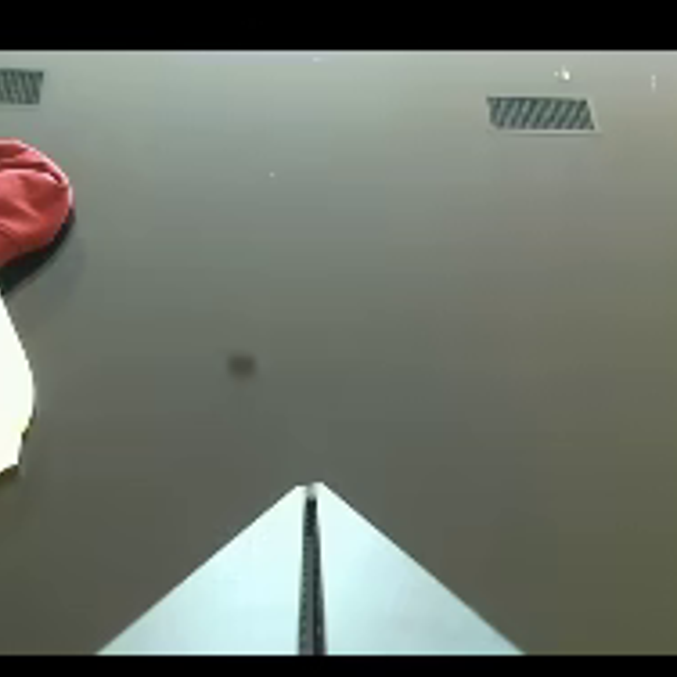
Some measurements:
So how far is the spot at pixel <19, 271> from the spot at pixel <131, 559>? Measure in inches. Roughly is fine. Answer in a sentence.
In the real scene, the spot at pixel <19, 271> and the spot at pixel <131, 559> are separated by 11 in, point to point.
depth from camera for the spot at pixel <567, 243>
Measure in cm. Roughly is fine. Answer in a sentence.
In this image, the depth of the spot at pixel <567, 243> is roughly 73 cm.
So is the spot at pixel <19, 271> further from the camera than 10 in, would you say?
yes
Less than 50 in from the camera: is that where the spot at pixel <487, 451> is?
yes
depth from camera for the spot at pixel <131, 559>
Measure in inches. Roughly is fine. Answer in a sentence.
The camera sees the spot at pixel <131, 559> at a depth of 22 in.
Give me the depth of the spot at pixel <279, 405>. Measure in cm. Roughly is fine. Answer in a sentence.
From the lens, the spot at pixel <279, 405> is about 62 cm away.
